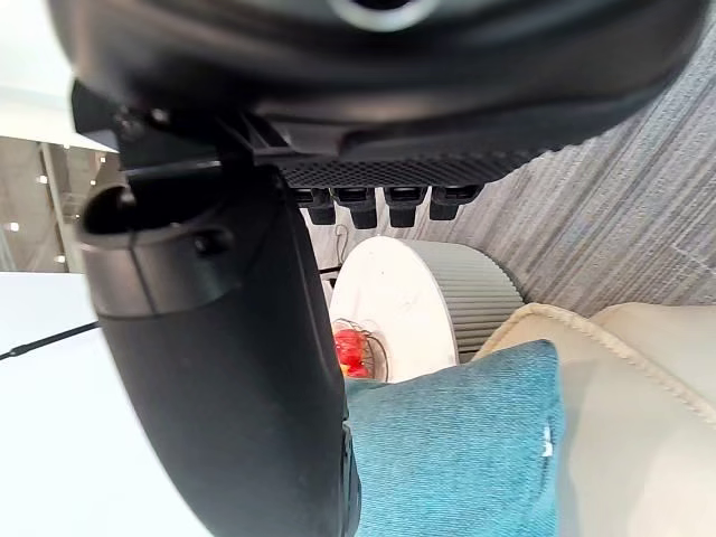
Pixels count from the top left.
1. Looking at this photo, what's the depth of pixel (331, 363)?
I'd say 8.1 centimeters.
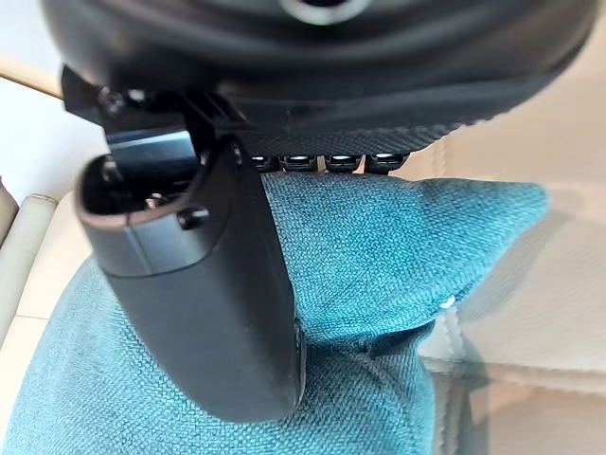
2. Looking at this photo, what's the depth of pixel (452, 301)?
I'd say 10.2 centimeters.
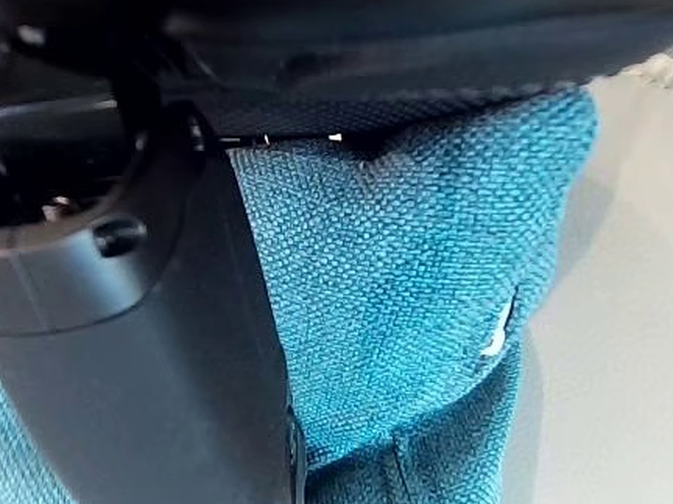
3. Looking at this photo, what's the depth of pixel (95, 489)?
I'd say 6.9 centimeters.
